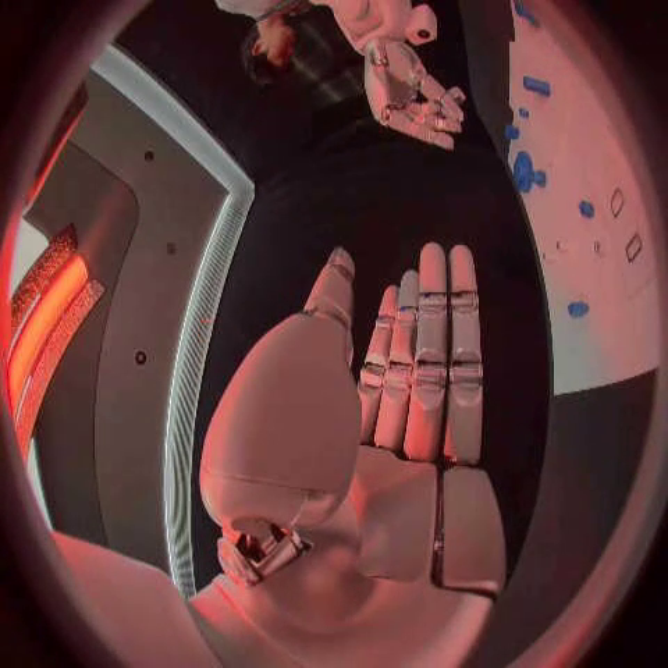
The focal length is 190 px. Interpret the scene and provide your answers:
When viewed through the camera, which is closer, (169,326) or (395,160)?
(395,160)

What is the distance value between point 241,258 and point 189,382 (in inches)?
31.69

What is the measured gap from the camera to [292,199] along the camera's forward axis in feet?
3.488

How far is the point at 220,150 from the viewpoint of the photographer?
44.65 inches

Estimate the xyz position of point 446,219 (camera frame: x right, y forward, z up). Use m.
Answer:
(0.395, 0.574, 0.339)

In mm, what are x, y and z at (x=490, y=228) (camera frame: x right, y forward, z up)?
(522, 480, 291)

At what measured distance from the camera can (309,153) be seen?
1.081 meters

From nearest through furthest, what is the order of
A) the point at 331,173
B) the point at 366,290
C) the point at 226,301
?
1. the point at 366,290
2. the point at 331,173
3. the point at 226,301

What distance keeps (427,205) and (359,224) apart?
0.295 metres

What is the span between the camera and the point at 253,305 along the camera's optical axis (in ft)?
3.376

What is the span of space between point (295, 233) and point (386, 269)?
56.9 centimetres

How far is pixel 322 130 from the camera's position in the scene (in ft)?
3.025

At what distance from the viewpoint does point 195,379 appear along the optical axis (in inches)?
43.32

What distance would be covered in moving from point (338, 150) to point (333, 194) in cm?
32.0

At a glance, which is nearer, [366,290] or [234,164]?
[366,290]

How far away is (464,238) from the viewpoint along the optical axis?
52.7 cm

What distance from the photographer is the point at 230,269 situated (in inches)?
50.81

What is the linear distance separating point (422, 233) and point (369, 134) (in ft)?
2.119

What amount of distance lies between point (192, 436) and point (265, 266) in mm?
1077

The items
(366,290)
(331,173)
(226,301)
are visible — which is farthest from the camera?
(226,301)

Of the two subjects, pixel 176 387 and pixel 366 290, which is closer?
pixel 366 290

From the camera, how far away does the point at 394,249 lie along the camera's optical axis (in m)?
0.666

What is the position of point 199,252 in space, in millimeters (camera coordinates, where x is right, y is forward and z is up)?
(-1061, 1178, 511)
